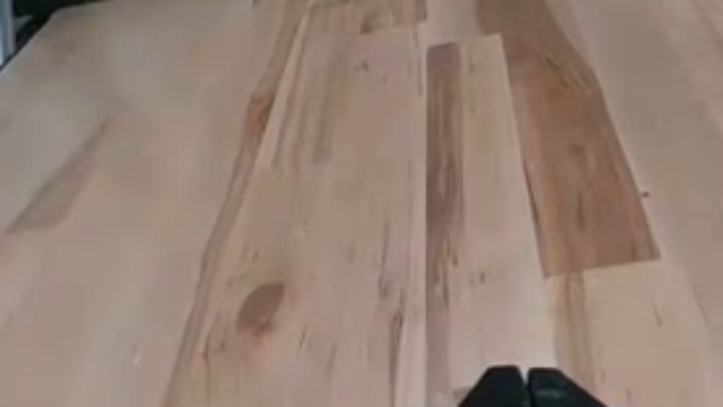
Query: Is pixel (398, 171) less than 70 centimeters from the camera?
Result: yes
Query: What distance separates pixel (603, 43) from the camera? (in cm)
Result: 46.5 centimeters
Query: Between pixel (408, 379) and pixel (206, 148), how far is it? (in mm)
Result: 225 millimeters
